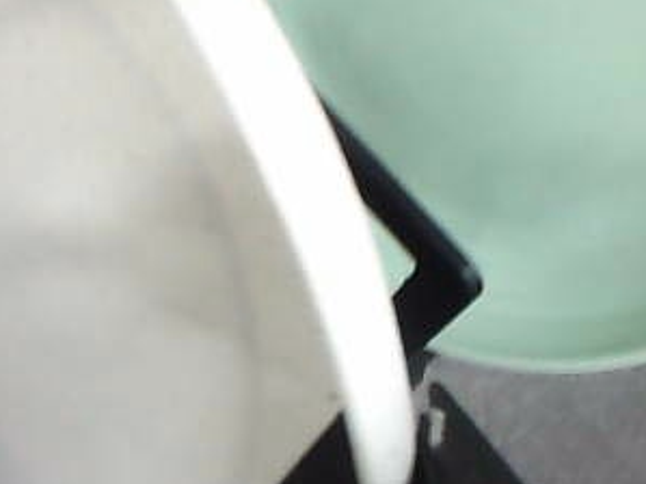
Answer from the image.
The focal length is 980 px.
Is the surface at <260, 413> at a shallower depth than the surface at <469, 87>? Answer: Yes
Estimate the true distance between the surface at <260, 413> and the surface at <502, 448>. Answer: 17.2 cm
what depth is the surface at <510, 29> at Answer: 25.7 cm
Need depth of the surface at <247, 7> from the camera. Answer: 9.4 cm
